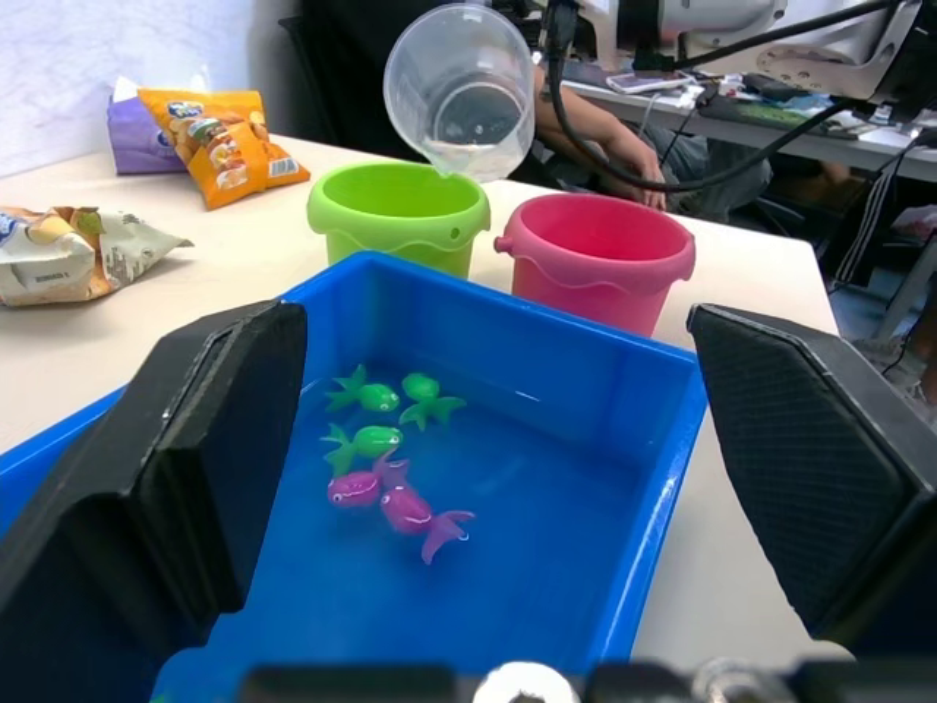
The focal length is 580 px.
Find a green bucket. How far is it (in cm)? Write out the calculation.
Pixel: (425, 220)
Edge pixels: (307, 206), (489, 226)
Span in pixels = sqrt((489 - 307)**2 + (226 - 206)**2) = 183 px
True span ~ 11.1 cm
Distance from the camera = focal length * true span / span in pixels = 580 * 11.1 / 183 = 35.2 cm
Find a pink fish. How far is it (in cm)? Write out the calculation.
Pixel: (407, 513)
Edge pixels: (401, 485), (450, 539)
Span in pixels = sqrt((450 - 401)**2 + (539 - 485)**2) = 73 px
True span ~ 3.3 cm
Distance from the camera = focal length * true span / span in pixels = 580 * 3.3 / 73 = 26.2 cm
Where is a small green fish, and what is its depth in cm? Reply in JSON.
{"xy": [372, 443], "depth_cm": 28.0}
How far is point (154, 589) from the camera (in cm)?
6.1
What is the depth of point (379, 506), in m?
0.258
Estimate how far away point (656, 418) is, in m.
0.269
